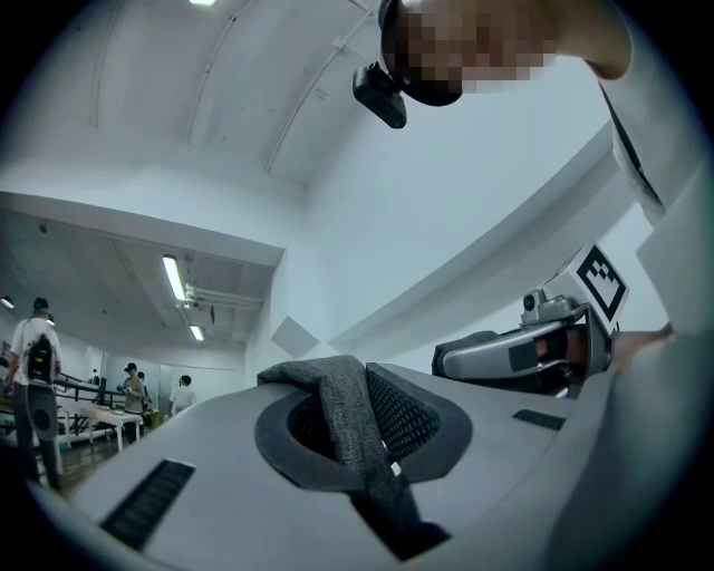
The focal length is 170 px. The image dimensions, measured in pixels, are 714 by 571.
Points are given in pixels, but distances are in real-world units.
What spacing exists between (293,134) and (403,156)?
1.390m

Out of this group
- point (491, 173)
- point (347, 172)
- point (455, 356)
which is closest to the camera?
point (455, 356)

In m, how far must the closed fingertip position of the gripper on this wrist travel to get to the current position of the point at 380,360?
0.701

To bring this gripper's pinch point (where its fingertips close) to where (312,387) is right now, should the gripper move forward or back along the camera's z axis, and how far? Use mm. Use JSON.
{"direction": "back", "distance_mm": 32}

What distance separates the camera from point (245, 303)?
282.0 cm

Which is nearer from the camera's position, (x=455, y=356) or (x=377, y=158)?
(x=455, y=356)

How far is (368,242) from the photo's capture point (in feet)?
2.310

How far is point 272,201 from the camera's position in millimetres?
1332

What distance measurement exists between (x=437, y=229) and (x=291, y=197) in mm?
1558

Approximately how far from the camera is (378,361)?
0.747m

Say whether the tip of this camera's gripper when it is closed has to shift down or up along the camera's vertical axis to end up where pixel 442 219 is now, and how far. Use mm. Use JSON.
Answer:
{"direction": "up", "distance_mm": 243}

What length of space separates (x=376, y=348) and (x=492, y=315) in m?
0.514

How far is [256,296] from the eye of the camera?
312.5cm

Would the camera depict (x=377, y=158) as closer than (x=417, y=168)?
No

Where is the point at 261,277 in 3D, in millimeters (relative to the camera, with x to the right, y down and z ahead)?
(-1727, -108, 2796)

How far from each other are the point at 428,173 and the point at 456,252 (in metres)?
0.335

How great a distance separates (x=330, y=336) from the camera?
80.1cm

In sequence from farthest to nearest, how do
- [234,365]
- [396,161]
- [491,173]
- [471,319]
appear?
[234,365] → [396,161] → [471,319] → [491,173]

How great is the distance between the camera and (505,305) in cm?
39.1

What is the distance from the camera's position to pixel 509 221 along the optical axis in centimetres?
32.8

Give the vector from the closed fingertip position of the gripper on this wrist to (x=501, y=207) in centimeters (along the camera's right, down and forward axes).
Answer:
(34.6, -24.0, 21.6)

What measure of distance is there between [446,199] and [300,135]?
5.595 feet

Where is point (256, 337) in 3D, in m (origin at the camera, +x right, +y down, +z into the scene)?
(-2.050, 1.090, 3.023)

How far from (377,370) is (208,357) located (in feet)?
22.662

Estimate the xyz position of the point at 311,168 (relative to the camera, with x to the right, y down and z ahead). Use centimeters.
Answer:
(-51.5, -126.9, 164.1)

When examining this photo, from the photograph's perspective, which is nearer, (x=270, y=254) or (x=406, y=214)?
(x=406, y=214)

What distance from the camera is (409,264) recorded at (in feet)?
1.697
